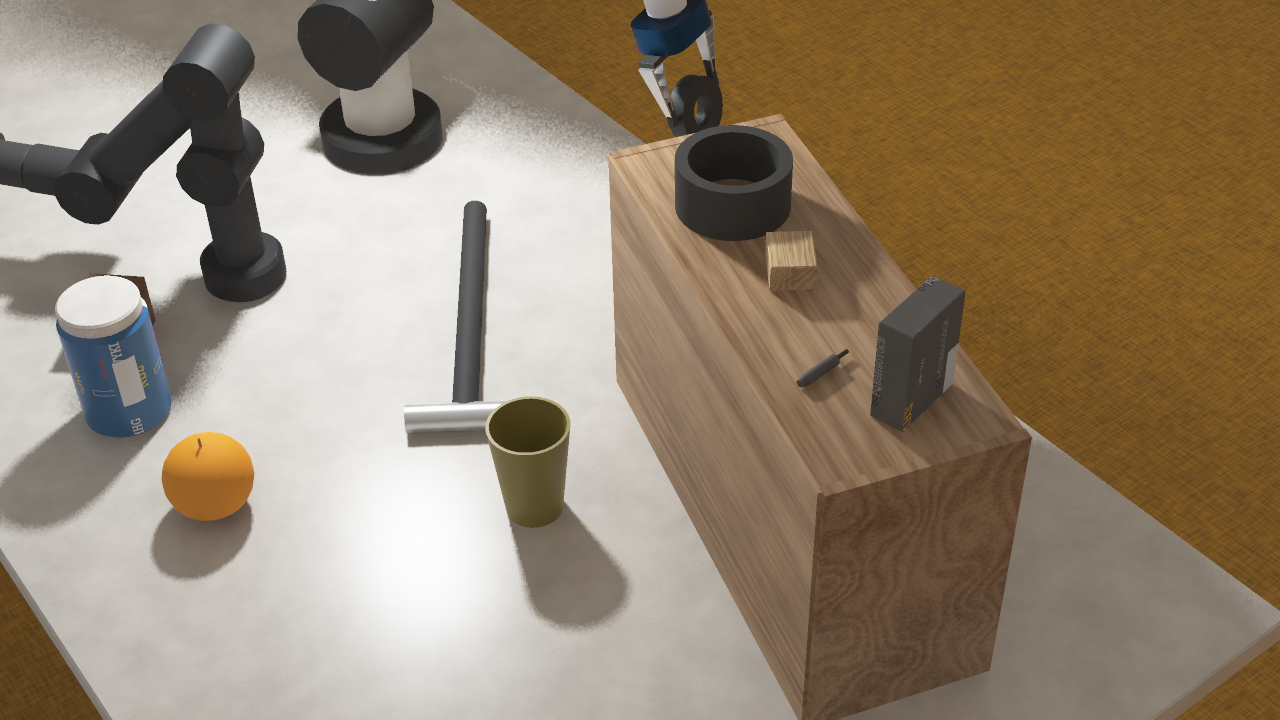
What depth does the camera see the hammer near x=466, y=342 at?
~6 ft
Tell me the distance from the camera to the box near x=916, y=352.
~4 ft
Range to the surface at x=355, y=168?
~6 ft
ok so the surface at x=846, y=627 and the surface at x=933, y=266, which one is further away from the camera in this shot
The surface at x=933, y=266
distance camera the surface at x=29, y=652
~8 ft
